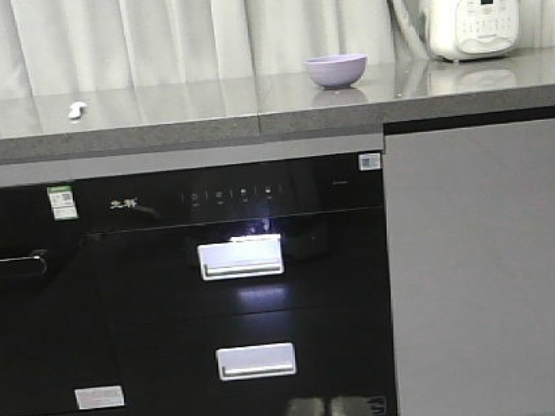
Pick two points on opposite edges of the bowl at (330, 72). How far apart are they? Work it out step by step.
Physical size ≈ 11.3 cm
Edges: (309, 74), (364, 69)
Apparent size = √((364 - 309)² + (74 - 69)²) = 55 px
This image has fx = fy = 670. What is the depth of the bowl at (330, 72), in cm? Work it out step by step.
Distance from the camera = focal length × physical size / apparent size = 670 × 11.3 / 55 = 137.7 cm
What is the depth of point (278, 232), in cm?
131.1
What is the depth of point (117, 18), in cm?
174.8
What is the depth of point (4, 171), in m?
1.246
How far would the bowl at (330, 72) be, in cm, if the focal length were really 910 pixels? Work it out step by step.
Distance from the camera = focal length × physical size / apparent size = 910 × 11.3 / 55 = 187.0 cm
